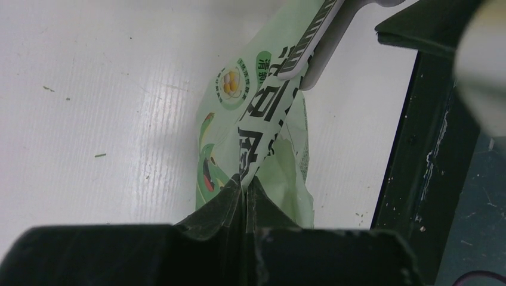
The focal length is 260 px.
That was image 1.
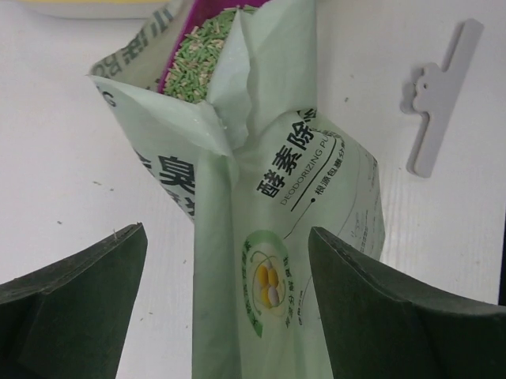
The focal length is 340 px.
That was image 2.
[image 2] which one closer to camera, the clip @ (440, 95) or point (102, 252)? Point (102, 252) is nearer the lens.
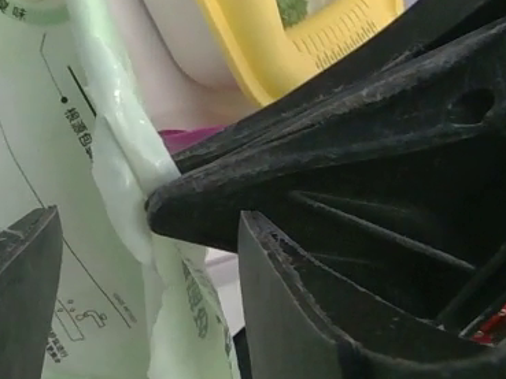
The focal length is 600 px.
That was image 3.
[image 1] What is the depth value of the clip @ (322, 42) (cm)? Roughly 13.7 centimetres.
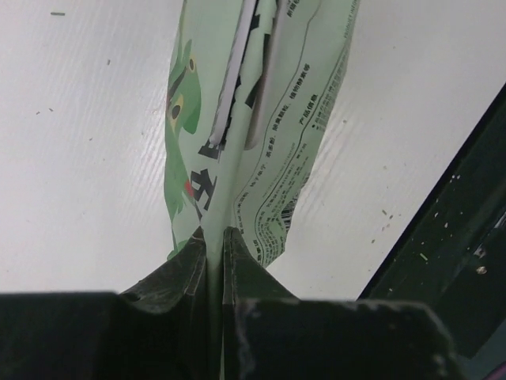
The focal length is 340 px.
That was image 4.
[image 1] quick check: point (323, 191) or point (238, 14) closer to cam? Pretty sure it's point (238, 14).
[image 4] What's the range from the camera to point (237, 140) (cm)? It's 11.4 centimetres away.
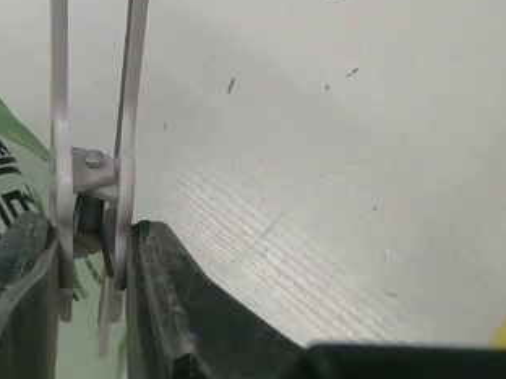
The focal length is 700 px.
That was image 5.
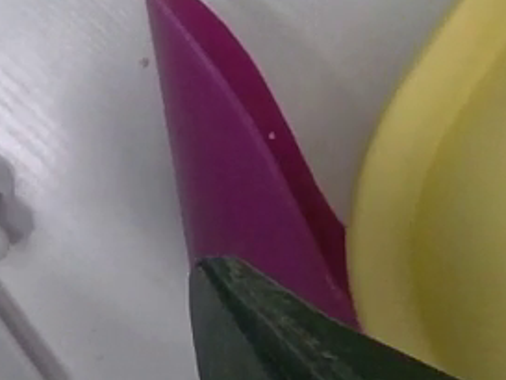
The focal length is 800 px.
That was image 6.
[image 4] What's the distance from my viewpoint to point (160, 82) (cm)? It's 27.7 centimetres away.
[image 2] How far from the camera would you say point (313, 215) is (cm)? Estimated at 17.3 centimetres.
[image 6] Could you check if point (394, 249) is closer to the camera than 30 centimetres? yep
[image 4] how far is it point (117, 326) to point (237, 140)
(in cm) Close to 8.5 centimetres.
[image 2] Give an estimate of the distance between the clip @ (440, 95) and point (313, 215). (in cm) Somewhere around 22.8 centimetres.
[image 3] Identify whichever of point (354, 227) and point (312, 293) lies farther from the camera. The farther one is point (354, 227).
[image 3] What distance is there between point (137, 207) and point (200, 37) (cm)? Estimated: 31.1 centimetres.
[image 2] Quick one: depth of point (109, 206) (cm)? Its depth is about 35.5 centimetres.
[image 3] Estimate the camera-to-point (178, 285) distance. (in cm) 16.6 centimetres.
